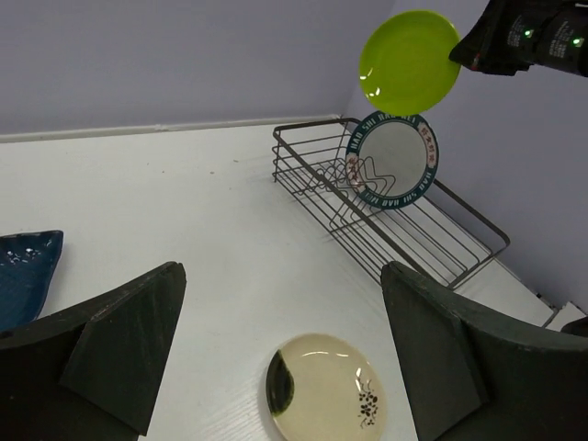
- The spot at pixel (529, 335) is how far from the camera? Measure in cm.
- 7.0 cm
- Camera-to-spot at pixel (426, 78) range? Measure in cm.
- 53.1 cm
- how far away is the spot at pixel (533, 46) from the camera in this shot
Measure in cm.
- 37.0 cm
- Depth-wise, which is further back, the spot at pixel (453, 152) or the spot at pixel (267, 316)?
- The spot at pixel (453, 152)
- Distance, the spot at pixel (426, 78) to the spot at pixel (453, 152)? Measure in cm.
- 36.7 cm
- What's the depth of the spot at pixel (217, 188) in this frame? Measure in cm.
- 64.0 cm
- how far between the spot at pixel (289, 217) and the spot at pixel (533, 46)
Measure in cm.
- 41.5 cm
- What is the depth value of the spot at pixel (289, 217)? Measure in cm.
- 64.6 cm
